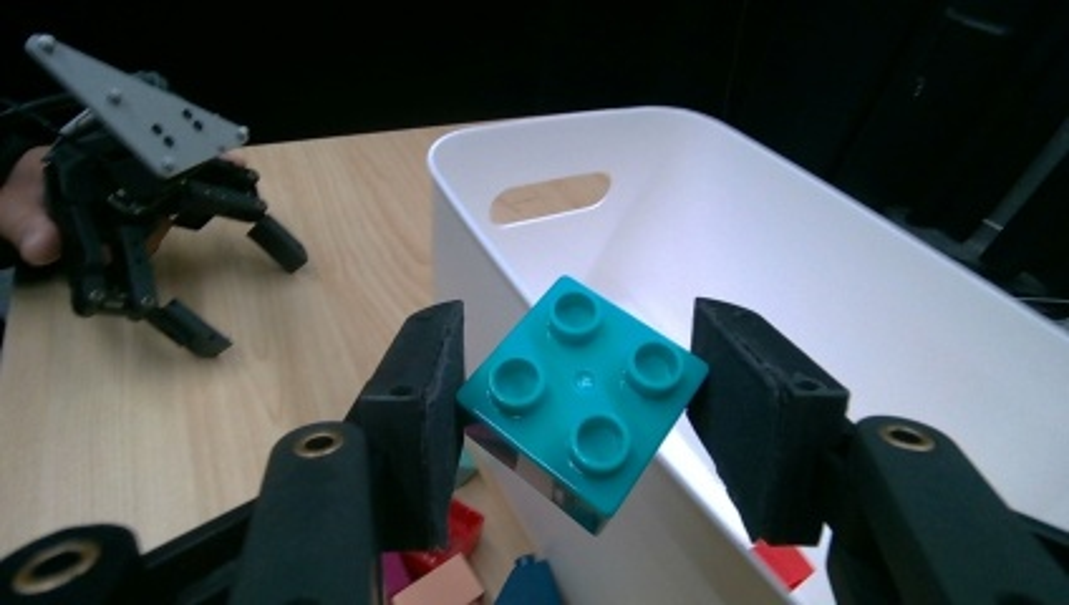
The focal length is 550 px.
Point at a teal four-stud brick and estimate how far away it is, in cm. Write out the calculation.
Location: (581, 394)
Opposite edges: (512, 331), (653, 453)
Size in pixels = sqrt((653 - 512)^2 + (453 - 331)^2) = 186 px
True size ≈ 3.1 cm
Depth = focal length * true size / size in pixels = 550 * 3.1 / 186 = 9.2 cm
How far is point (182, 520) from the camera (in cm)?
25.4
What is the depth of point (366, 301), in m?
0.378
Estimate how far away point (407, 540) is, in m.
0.074
